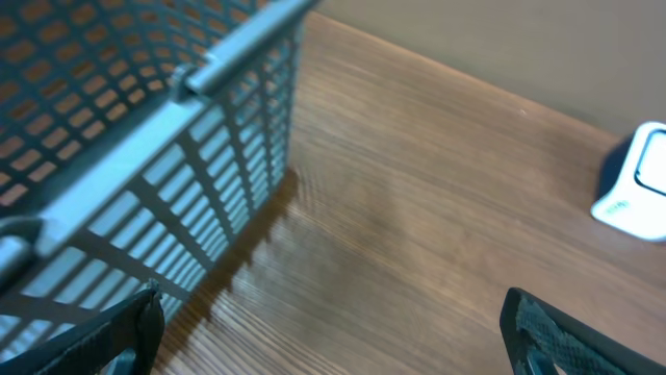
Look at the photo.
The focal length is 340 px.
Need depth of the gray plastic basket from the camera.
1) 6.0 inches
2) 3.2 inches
1
